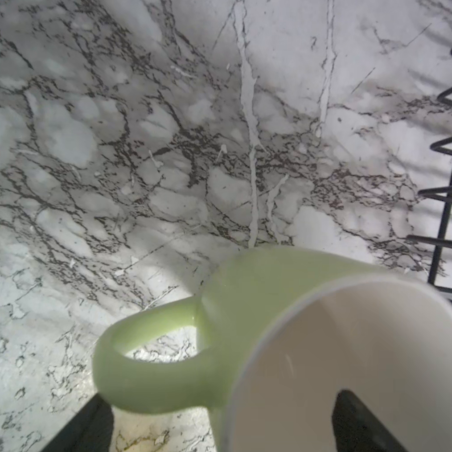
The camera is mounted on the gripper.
> How far is the fingertip position from the pale green mug located at x=289, y=312 (centimetres)?
Approximately 4.3 cm.
